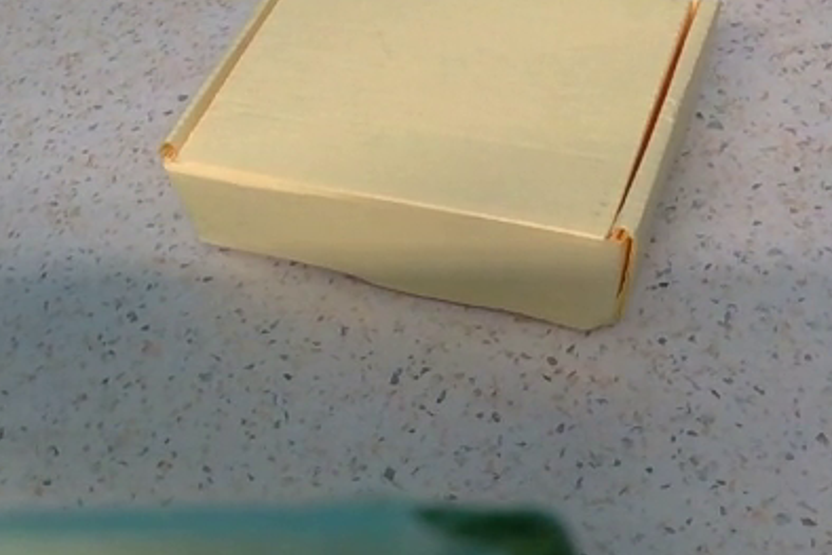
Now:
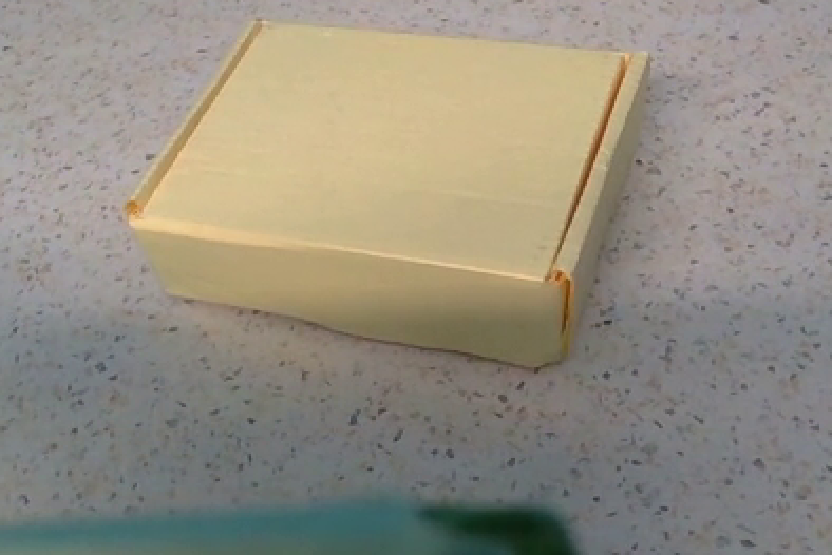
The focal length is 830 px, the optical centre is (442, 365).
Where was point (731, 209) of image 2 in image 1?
[798, 168]
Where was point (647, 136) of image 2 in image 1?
[708, 87]
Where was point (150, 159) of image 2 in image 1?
[184, 100]
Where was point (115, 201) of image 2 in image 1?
[146, 143]
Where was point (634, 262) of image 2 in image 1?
[693, 222]
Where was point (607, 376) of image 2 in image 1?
[662, 341]
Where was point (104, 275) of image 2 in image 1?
[136, 220]
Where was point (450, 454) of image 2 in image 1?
[496, 418]
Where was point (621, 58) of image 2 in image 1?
[689, 2]
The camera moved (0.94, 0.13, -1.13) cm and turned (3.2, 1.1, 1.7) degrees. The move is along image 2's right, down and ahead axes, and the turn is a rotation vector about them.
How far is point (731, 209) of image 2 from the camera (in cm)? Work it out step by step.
In image 1: (798, 168)
Lens distortion: small
Without the rotation = (798, 168) rotated by (-3.2, -1.1, -1.7) degrees = (770, 208)
Parallax in x = 770 - 731 = 39 px
Pixels from centre = 770 - 442 = 328 px
Depth = (focal length × move right - pixels from centre × move ahead) / parallax = (830 × 0.94 - 328 × (-1.13)) / 39 = (780.2 - (-370.64)) / 39 = 1150.84 / 39 = 29.5 cm
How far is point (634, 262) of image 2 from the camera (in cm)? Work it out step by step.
In image 1: (693, 222)
Lens distortion: small
Without the rotation = (693, 222) rotated by (-3.2, -1.1, -1.7) degrees = (670, 263)
Parallax in x = 670 - 634 = 36 px
Pixels from centre = 670 - 442 = 228 px
Depth = (focal length × move right - pixels from centre × move ahead) / parallax = (830 × 0.94 - 228 × (-1.13)) / 36 = (780.2 - (-257.64)) / 36 = 1037.84 / 36 = 28.8 cm
